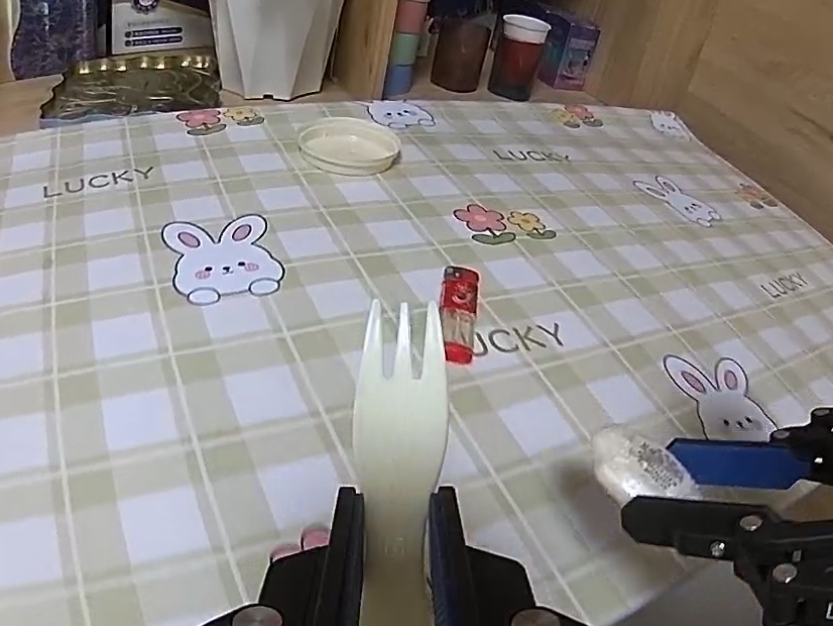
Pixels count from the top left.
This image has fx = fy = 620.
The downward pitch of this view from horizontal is 38°.
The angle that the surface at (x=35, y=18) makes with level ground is 86°.
